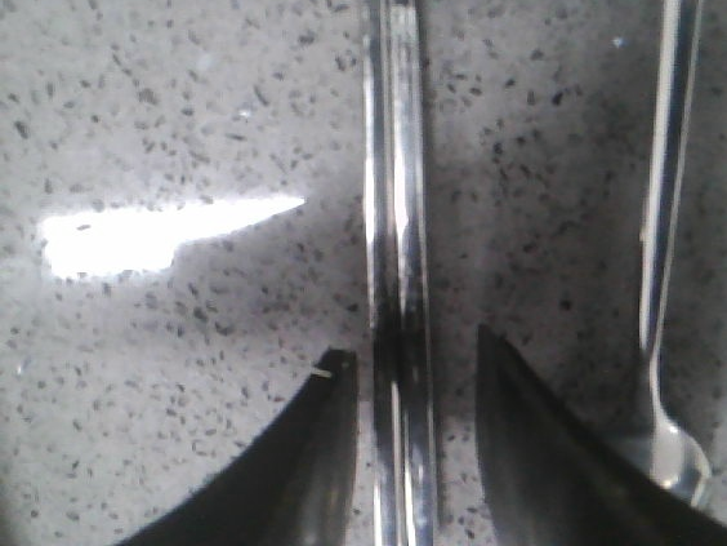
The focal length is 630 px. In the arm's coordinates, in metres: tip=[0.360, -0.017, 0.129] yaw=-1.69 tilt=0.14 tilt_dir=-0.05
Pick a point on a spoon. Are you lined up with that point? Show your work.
Spoon: at (651, 442)
Where the gripper would land: (424, 361)
Gap right in the picture ≈ 0.048 m
Gap up in the picture ≈ -0.019 m
Picture right, in the arm's axes = (cos(yaw), sin(yaw)) = (cos(-1.69), sin(-1.69)) = (-0.119, -0.993)
Picture up, in the arm's axes = (-sin(yaw), cos(yaw)) = (0.993, -0.119)
Move = gap right × picture right + gap up × picture up = 0.048 × (-0.119, -0.993) + (-0.019) × (0.993, -0.119) = (-0.025, -0.045) m
Target = tip + move = (0.360, -0.017) + (-0.025, -0.045) = (0.335, -0.062) m
Distance to move = √((-0.025)² + (-0.045)²) = 0.051 m
Lined up (within 0.02 m)? 0.051 ≥ 0.02, so no
